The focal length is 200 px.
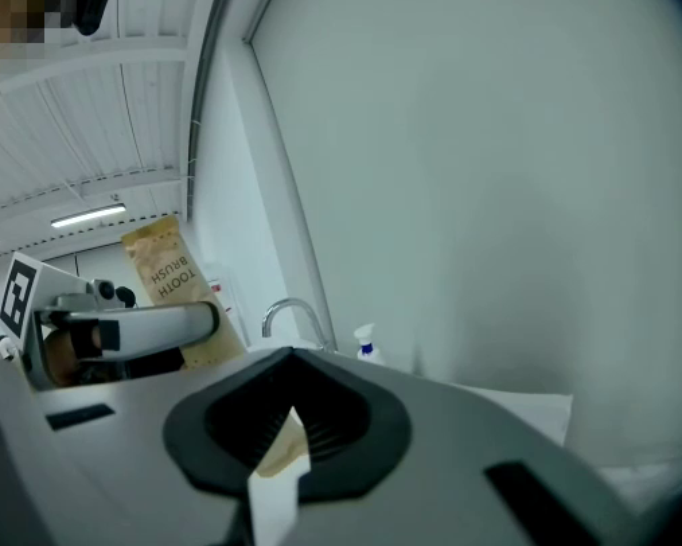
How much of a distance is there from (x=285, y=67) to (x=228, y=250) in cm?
122.9

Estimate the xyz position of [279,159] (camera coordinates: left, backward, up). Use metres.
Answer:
(0.252, -0.753, 0.483)

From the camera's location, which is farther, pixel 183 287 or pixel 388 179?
pixel 388 179

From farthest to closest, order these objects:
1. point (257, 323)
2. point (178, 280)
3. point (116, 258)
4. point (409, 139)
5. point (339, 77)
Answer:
point (116, 258) → point (257, 323) → point (339, 77) → point (409, 139) → point (178, 280)

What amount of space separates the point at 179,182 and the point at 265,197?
100.13 inches

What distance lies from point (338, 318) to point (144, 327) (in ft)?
2.43

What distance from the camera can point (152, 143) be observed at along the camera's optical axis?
133.7cm

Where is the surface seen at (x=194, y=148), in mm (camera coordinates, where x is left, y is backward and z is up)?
(1609, -1649, 1391)

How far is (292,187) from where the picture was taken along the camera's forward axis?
78.1 cm

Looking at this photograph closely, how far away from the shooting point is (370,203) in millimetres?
545

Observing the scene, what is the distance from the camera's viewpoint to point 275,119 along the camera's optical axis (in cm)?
74.7

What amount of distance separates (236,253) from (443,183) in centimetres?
120.2

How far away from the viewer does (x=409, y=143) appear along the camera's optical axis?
41.0cm

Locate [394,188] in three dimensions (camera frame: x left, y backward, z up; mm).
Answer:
(-138, -479, 205)

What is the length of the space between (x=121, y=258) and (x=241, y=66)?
4344mm

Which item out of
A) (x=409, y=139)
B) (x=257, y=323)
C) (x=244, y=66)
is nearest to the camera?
(x=409, y=139)

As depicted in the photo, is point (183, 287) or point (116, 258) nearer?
point (183, 287)

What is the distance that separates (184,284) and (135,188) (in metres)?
3.19

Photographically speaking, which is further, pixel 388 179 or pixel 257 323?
pixel 257 323

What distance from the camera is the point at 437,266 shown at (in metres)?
0.46

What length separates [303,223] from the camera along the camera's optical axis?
0.80m

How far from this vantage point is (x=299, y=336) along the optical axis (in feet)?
2.49

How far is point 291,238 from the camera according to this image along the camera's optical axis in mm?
764
